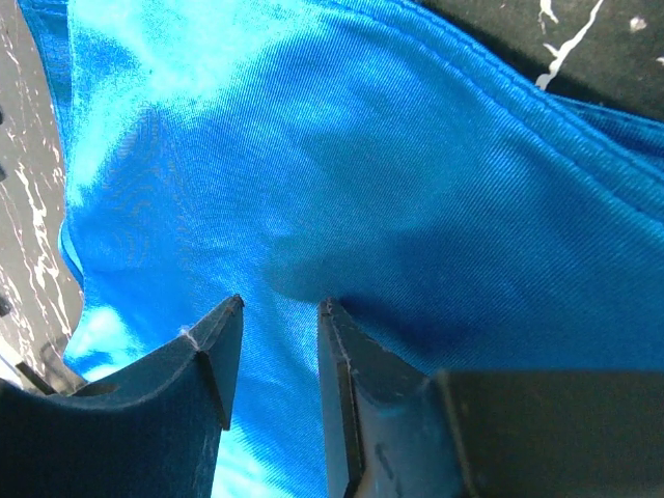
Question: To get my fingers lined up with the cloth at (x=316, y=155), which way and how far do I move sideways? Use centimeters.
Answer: 1.2 to the right

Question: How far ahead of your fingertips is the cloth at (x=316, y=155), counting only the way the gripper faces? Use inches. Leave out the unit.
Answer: 0.6

